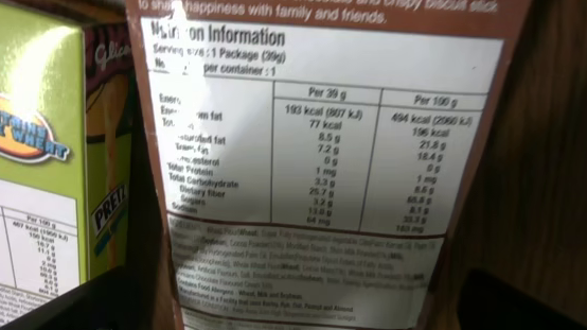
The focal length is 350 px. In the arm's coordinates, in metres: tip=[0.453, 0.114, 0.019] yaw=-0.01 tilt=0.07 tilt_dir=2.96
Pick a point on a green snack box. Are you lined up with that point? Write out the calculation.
Green snack box: at (18, 163)
Where the gripper would land: (292, 285)
Offset right in the image ≈ -0.071 m
Offset up in the image ≈ 0.032 m
Image right, in the arm's axes = (cos(yaw), sin(yaw)) = (cos(-0.01), sin(-0.01)) = (1.000, -0.010)
Image up, in the arm's axes = (-sin(yaw), cos(yaw)) = (0.010, 1.000)
Move = offset right × image right + offset up × image up = -0.071 × (1.000, -0.010) + 0.032 × (0.010, 1.000) = (-0.071, 0.033) m
Goal = tip + move = (0.453, 0.114) + (-0.071, 0.033) = (0.382, 0.147) m
Length of the move = √((-0.071)² + 0.033²) = 0.078 m
Lined up (within 0.02 m)? 0.078 ≥ 0.02, so no
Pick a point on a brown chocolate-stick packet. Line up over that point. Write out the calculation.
Brown chocolate-stick packet: at (324, 154)
Where the gripper would land: (292, 285)
Offset right in the image ≈ 0.008 m
Offset up in the image ≈ 0.040 m
Image right, in the arm's axes = (cos(yaw), sin(yaw)) = (cos(-0.01), sin(-0.01)) = (1.000, -0.010)
Image up, in the arm's axes = (-sin(yaw), cos(yaw)) = (0.010, 1.000)
Move = offset right × image right + offset up × image up = 0.008 × (1.000, -0.010) + 0.040 × (0.010, 1.000) = (0.008, 0.040) m
Goal = tip + move = (0.453, 0.114) + (0.008, 0.040) = (0.461, 0.154) m
Length of the move = √(0.008² + 0.040²) = 0.041 m
Lined up before the move (within 0.02 m)? 0.041 ≥ 0.02, so no
